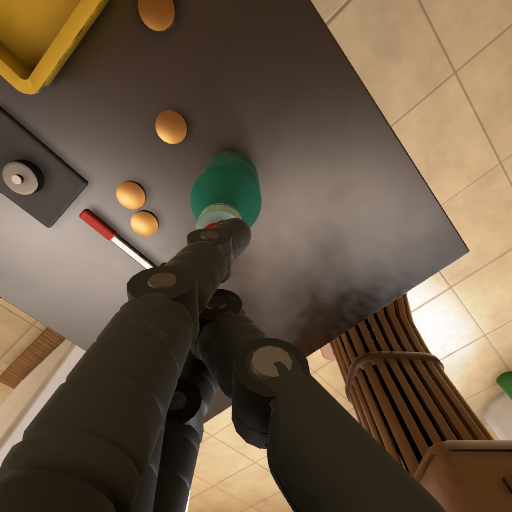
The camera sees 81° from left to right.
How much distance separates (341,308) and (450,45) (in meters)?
1.08

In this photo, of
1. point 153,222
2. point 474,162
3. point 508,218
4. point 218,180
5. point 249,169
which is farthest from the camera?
point 508,218

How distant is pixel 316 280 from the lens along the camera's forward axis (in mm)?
498

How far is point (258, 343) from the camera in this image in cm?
8.8

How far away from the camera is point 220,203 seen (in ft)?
0.81

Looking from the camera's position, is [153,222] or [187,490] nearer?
[187,490]

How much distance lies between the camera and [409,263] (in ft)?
1.60

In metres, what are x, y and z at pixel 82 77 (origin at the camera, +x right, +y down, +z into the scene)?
(-0.211, -0.217, 0.361)

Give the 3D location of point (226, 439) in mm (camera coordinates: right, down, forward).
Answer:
(-195, 1213, 1961)

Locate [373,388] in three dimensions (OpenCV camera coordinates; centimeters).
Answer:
(29.9, 33.7, 75.5)

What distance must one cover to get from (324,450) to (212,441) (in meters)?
2.27

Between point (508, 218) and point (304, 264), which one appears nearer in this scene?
point (304, 264)

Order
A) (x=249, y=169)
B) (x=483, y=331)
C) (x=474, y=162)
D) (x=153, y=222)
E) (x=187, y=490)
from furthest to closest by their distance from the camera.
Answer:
1. (x=483, y=331)
2. (x=474, y=162)
3. (x=153, y=222)
4. (x=249, y=169)
5. (x=187, y=490)

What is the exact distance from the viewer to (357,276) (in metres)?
0.50

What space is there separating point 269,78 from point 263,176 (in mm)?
119

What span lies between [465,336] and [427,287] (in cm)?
43.2

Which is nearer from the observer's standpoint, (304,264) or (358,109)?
(358,109)

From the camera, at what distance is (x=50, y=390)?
0.98 metres

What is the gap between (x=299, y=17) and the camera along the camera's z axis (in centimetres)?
34.0

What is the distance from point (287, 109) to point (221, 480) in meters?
2.58

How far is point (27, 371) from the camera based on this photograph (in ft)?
4.96

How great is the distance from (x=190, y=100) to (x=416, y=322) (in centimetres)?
159.8

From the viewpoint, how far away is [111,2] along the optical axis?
1.081 feet
